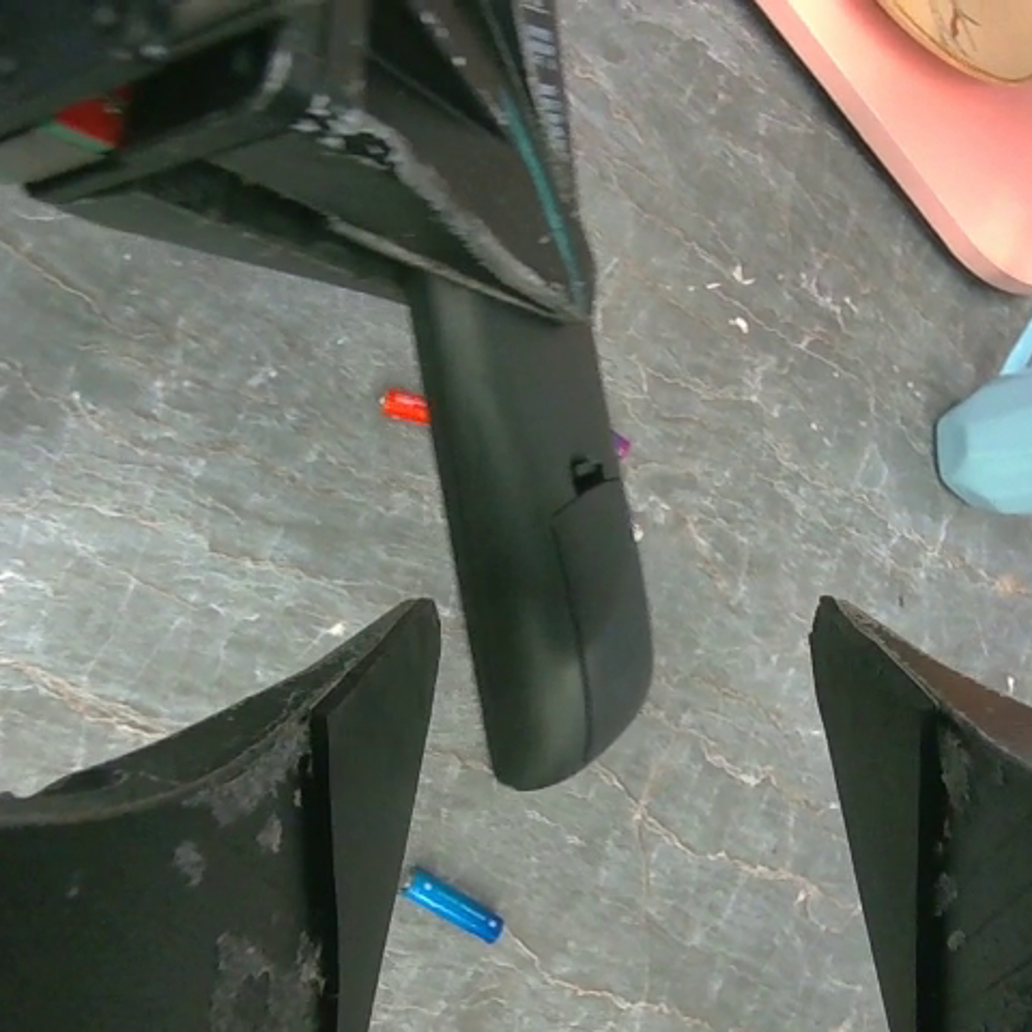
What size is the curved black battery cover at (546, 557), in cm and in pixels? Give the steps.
Physical size ≈ 9.0 cm
Opposite edges: (500, 304), (584, 765)
Apparent size = √((584 − 500)² + (765 − 304)²) = 469 px
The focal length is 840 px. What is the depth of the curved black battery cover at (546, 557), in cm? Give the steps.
Distance from the camera = focal length × physical size / apparent size = 840 × 9.0 / 469 = 16.1 cm
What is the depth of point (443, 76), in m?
0.118
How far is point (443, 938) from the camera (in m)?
0.315
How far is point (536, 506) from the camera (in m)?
0.154
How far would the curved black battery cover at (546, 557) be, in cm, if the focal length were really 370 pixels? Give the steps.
Distance from the camera = focal length × physical size / apparent size = 370 × 9.0 / 469 = 7.1 cm
